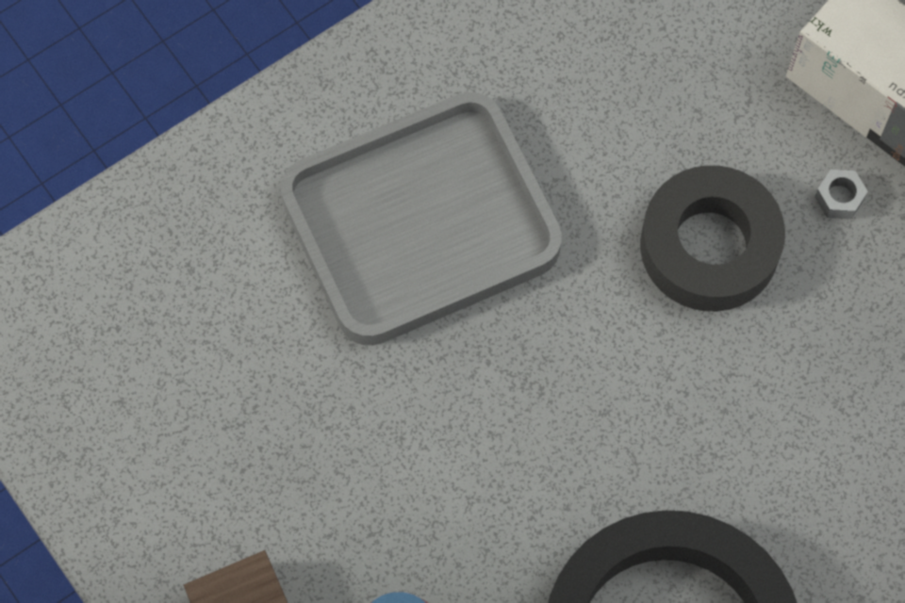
I'd like the distance from the camera to the spot at pixel (x=434, y=221). Round it. Roughly 111 cm.
Please tell me whether the spot at pixel (x=57, y=47) or the tray at (x=420, y=218) is farther from the camera. The spot at pixel (x=57, y=47).
Calculate the distance from the tray at (x=420, y=218) to the spot at pixel (x=111, y=331). Round it. Roughly 15 cm.
